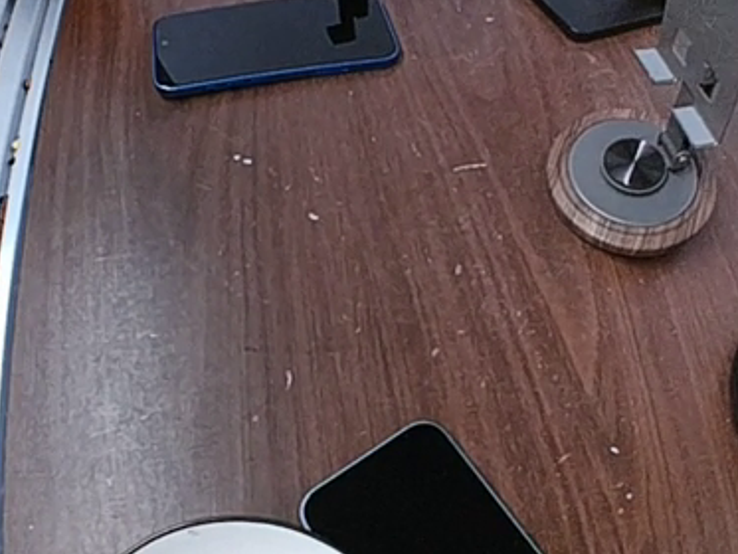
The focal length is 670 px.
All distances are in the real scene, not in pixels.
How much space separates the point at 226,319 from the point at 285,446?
0.07 metres

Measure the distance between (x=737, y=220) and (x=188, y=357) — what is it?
1.001 ft

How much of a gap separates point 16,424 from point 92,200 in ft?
0.41

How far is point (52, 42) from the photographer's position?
1.313ft

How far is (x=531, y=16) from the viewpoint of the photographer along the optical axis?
0.42 meters

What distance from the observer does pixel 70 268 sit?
314 millimetres

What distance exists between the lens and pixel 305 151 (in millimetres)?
355

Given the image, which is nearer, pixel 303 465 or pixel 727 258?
pixel 303 465

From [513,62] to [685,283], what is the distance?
0.560ft

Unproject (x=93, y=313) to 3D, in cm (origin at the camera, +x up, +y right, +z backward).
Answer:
(-1.7, -13.1, -30.2)

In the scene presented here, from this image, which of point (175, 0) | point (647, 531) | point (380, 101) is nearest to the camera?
point (647, 531)

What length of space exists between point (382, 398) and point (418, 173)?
12.5cm

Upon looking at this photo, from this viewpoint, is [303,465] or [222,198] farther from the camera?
[222,198]

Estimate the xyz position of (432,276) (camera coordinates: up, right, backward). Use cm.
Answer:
(0.1, 3.0, -32.0)

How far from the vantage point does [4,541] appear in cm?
24.6

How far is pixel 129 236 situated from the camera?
1.065 feet

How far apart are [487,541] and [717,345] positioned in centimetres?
15.6

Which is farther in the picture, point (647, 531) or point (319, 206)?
point (319, 206)

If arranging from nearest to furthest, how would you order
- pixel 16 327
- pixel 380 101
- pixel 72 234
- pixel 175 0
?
pixel 16 327
pixel 72 234
pixel 380 101
pixel 175 0

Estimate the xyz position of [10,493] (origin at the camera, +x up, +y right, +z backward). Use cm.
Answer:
(-9.5, -15.7, -25.6)

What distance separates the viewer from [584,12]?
0.42 metres

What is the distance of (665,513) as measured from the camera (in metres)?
0.27

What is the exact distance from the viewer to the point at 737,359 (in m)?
0.30
